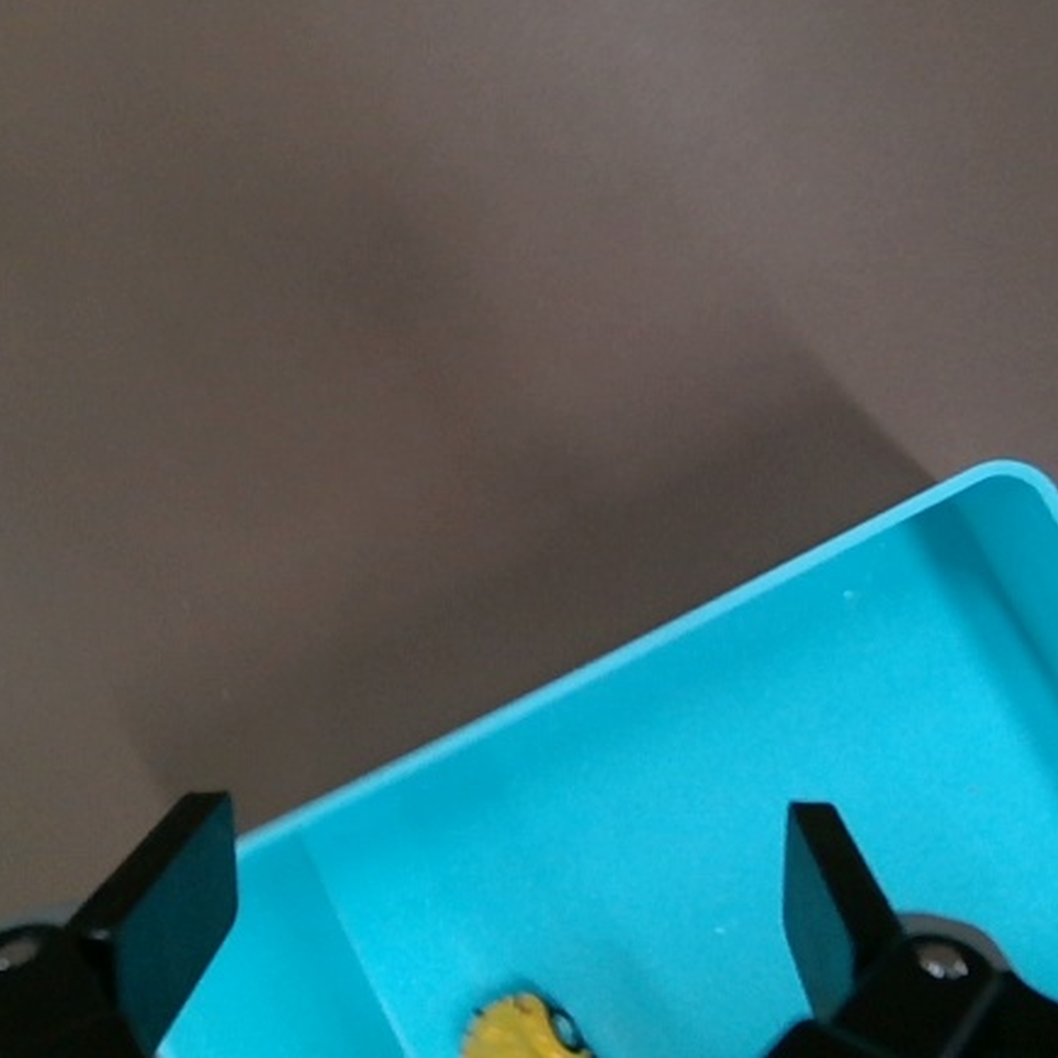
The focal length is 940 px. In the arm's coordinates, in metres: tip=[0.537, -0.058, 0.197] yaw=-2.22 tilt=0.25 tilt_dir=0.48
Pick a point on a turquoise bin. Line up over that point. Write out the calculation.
Turquoise bin: pixel (944, 674)
Where the gripper would land: (663, 627)
Gap right in the picture ≈ 0.101 m
Gap up in the picture ≈ -0.015 m
Picture right, in the arm's axes = (cos(yaw), sin(yaw)) = (cos(-2.22), sin(-2.22)) = (-0.605, -0.797)
Picture up, in the arm's axes = (-sin(yaw), cos(yaw)) = (0.797, -0.605)
Move = gap right * picture right + gap up * picture up = 0.101 * (-0.605, -0.797) + (-0.015) * (0.797, -0.605) = (-0.073, -0.071) m
Goal = tip + move = (0.537, -0.058) + (-0.073, -0.071) = (0.464, -0.129) m
Distance to move = sqrt((-0.073)^2 + (-0.071)^2) = 0.102 m
Lined up to begin with (within 0.02 m)? 0.102 >= 0.02, so no
